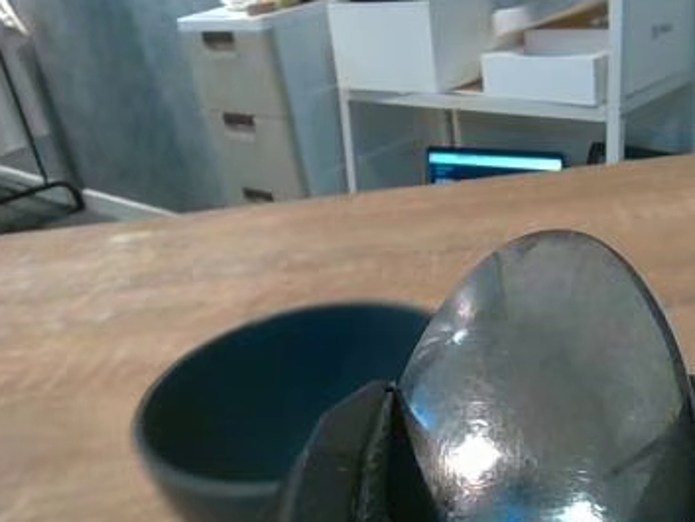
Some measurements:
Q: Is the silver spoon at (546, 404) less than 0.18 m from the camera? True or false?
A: True
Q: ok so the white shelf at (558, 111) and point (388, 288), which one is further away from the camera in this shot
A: The white shelf at (558, 111)
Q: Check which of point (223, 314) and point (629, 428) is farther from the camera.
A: Point (223, 314)
